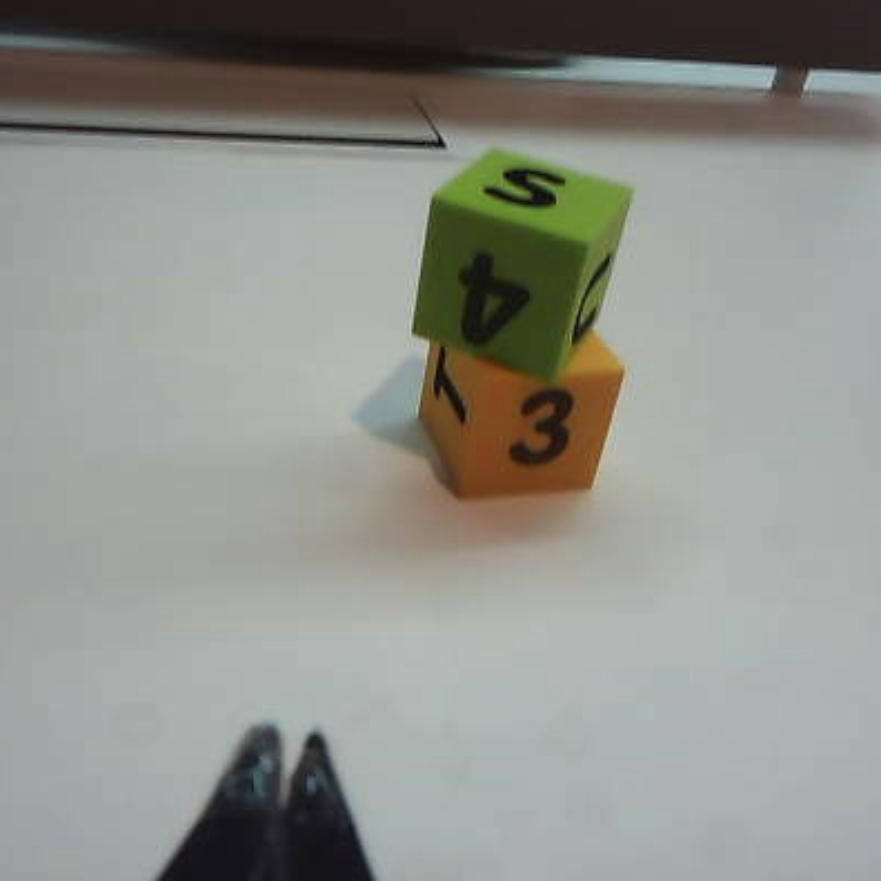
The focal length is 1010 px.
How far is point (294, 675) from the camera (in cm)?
27.6
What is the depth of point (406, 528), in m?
0.329
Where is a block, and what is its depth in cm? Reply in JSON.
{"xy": [526, 230], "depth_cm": 29.8}
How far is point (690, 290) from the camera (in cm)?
49.8
